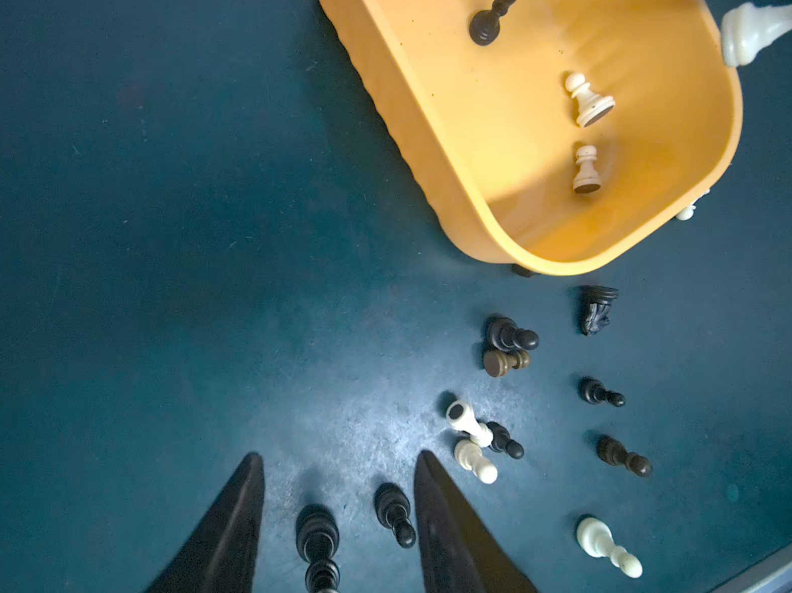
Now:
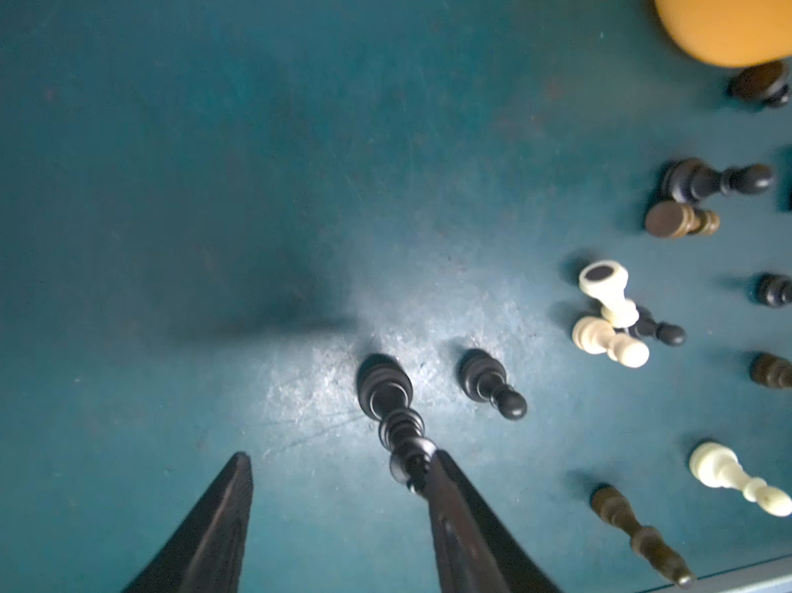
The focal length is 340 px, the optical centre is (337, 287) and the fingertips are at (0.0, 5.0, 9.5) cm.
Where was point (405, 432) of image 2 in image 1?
[323, 583]
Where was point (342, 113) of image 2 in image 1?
[254, 338]
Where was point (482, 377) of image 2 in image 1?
[388, 509]
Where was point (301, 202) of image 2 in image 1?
[233, 403]
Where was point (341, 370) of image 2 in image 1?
[281, 525]
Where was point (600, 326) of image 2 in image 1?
[469, 448]
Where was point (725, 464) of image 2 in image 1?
[598, 536]
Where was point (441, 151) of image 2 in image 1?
[327, 347]
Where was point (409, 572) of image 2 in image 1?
out of view
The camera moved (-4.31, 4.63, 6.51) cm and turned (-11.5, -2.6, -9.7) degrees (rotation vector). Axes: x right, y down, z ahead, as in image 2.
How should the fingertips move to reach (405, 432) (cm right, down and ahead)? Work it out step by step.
Same point in image 1: (323, 583)
Lens distortion: small
With the camera's turn undone = (323, 583) rotated by (11.5, 2.6, 9.7) degrees = (302, 475)
Disparity in x = 302 - 405 = -103 px
Pixels from centre = 302 - 337 = -35 px
Depth = (focal length · move right - pixels from centre · move ahead) / disparity = (340 · (-4.31) - (-35) · 6.51) / (-103) = (-1465.4 - (-227.85)) / (-103) = -1237.55 / (-103) = 12.0 cm
Right of the camera ≈ 2.4 cm
Down from the camera ≈ 4.8 cm
From the fingertips = (right, down, depth) - fingertips = (2.4, 4.8, 12.0) - (0.0, 5.0, 9.5) = (2.4, -0.2, 2.5) cm
If I closed now, would that point be between the fingertips? no
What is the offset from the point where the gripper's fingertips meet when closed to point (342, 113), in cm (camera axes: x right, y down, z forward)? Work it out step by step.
Same point in image 1: (254, 338)
Lens distortion: small, but non-square pixels can throw off triangulation
Depth by eye ≈ 13.9 cm
Right of the camera ≈ 0.2 cm
Down from the camera ≈ -6.7 cm
From the fingertips = (right, down, depth) - fingertips = (0.2, -6.7, 13.9) - (0.0, 5.0, 9.5) = (0.2, -11.7, 4.4) cm
If I closed now, would that point be between the fingertips? no
